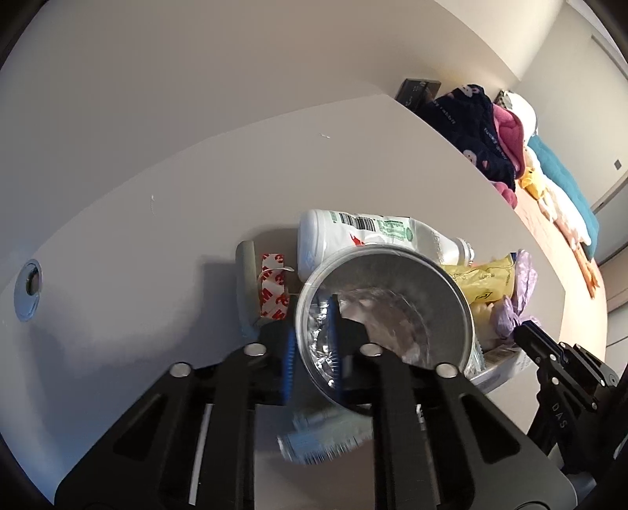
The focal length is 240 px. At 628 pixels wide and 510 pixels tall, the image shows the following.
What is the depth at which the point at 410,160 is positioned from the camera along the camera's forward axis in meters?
0.278

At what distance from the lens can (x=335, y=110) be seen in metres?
0.297

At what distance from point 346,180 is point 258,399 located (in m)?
0.212

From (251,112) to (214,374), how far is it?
26.1cm

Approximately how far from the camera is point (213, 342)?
0.468 feet

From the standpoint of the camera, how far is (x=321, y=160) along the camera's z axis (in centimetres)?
24.0

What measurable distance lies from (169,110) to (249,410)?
0.232 metres

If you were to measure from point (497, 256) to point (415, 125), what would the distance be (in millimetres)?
240

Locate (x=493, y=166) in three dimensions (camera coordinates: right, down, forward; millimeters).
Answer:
(381, -177, 390)

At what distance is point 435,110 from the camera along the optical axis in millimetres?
422

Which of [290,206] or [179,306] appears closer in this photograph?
[179,306]

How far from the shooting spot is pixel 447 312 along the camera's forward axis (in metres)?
0.117

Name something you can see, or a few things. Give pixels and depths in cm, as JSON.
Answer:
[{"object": "foil cup", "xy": [383, 310], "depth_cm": 13.1}, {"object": "grey table", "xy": [157, 235], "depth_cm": 16.7}]

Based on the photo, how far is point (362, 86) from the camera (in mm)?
312

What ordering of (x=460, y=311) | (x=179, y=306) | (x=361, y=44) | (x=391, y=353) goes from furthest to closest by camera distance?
(x=361, y=44), (x=179, y=306), (x=460, y=311), (x=391, y=353)

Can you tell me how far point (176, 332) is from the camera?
0.456ft

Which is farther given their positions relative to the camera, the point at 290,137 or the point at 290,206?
the point at 290,137

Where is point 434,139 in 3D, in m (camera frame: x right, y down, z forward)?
(0.193, -0.177, 0.326)
